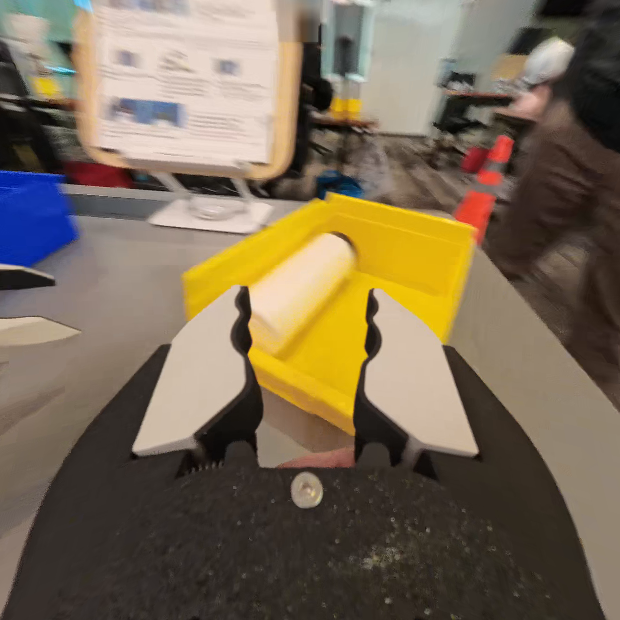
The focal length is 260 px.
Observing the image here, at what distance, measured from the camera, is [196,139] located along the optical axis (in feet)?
1.39

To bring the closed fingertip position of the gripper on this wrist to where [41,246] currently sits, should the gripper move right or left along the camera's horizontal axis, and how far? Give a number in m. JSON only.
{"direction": "left", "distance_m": 0.423}

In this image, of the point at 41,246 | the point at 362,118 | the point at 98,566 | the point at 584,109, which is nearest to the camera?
the point at 98,566

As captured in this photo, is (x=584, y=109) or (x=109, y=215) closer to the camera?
(x=109, y=215)

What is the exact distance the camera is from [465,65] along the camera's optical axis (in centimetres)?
434.5

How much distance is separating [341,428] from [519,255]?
4.169 ft

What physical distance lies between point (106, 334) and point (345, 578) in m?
0.36

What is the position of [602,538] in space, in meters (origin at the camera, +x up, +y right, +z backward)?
(-0.161, 0.206, -0.184)

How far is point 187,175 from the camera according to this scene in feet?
9.05

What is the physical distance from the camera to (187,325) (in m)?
0.10

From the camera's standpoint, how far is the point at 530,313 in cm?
36.9

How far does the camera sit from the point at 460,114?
3.61 meters

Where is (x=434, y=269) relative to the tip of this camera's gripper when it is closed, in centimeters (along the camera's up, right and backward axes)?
(4.8, 18.1, -23.4)

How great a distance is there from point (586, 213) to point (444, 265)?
2.587ft

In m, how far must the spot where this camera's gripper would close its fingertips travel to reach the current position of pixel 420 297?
0.29

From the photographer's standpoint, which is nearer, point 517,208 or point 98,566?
point 98,566

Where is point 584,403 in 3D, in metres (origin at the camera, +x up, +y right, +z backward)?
(-0.095, 0.278, -0.264)

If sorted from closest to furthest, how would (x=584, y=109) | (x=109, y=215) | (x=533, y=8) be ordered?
(x=109, y=215) < (x=584, y=109) < (x=533, y=8)

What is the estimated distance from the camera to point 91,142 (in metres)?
0.43

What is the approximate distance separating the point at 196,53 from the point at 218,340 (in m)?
0.54

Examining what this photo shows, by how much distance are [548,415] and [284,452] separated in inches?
10.10

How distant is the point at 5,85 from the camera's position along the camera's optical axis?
160.6 centimetres

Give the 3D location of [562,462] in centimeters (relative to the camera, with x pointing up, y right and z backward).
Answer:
(-12.9, 21.5, -22.1)

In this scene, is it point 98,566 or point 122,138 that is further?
point 122,138

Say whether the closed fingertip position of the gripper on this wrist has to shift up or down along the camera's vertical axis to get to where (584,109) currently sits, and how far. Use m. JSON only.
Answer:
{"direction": "up", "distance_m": 0.517}

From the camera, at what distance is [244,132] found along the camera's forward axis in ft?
1.38

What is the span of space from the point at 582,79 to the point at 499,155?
3.046 ft
